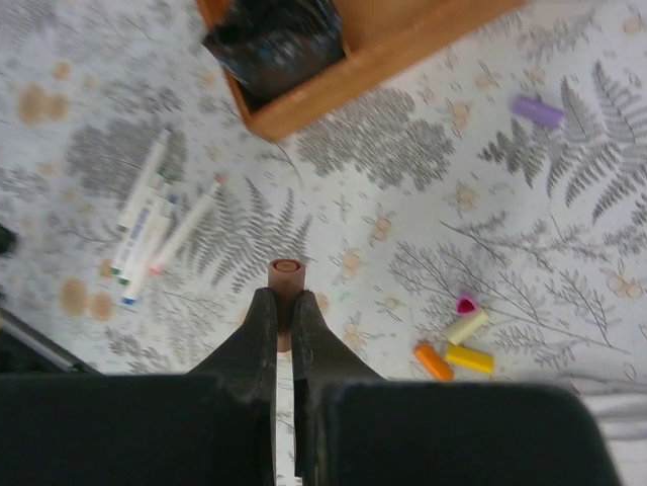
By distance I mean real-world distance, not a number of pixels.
**how far between point [234, 375] and point [511, 45]**
Estimated: 31.4 centimetres.

**Compute the norm of the vector from point [634, 215] to point [639, 298].**
Somewhere around 5.1 centimetres.

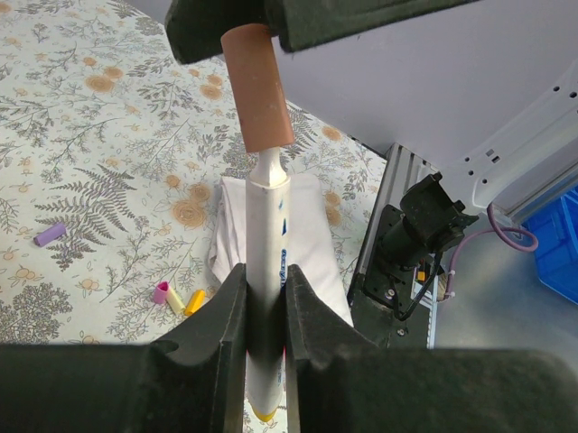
**how far between point [419, 217] and point [100, 328]**
Estimated: 39.4 centimetres.

**Compute the norm of the vector from point [375, 47] to point [353, 268].**
Somewhere around 42.4 centimetres.

